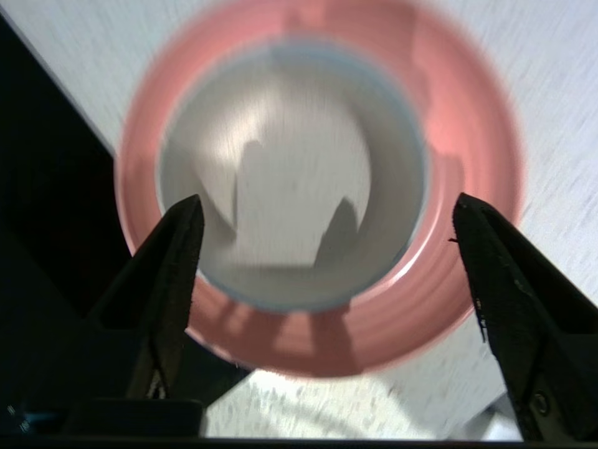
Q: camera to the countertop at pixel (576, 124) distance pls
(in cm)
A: around 22.5cm
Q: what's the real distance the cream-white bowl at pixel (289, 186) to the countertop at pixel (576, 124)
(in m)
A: around 0.162m
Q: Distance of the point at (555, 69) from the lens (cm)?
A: around 22.3cm
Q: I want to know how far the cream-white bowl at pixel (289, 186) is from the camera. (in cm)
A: around 21.2cm
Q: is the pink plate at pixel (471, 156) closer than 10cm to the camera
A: no
